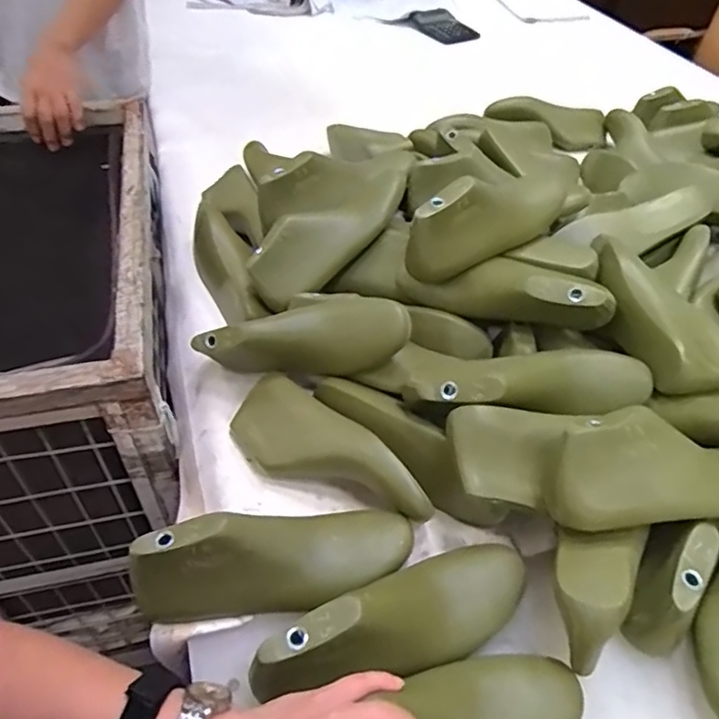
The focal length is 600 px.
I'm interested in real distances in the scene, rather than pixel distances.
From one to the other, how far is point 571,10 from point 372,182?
4.537 feet

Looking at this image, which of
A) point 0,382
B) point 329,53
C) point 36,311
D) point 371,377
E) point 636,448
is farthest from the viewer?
point 329,53

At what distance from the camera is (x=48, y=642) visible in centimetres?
39.7

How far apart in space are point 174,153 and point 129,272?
0.501 m

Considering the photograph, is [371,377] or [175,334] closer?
[371,377]

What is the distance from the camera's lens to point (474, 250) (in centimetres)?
68.7

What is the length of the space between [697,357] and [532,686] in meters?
0.345

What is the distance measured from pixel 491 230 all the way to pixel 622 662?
447 mm

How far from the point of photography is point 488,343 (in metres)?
0.709

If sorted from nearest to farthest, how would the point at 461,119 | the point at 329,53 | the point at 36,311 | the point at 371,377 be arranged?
the point at 371,377 < the point at 461,119 < the point at 36,311 < the point at 329,53

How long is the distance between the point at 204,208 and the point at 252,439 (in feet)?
1.261

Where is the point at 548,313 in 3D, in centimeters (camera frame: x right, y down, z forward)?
(20.7, -5.0, 66.3)

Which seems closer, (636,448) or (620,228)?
(636,448)

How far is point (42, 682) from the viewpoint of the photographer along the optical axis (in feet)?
1.220

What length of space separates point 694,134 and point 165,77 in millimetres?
1043

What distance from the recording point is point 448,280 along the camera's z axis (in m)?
0.706

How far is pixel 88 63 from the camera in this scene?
1.085 meters

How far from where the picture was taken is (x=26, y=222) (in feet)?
3.615

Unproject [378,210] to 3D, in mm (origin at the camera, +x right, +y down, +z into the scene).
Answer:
(24, -190, 768)

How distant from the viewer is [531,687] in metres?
0.468

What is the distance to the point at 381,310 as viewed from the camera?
637mm

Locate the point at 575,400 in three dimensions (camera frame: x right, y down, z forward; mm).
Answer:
(214, 40, 599)
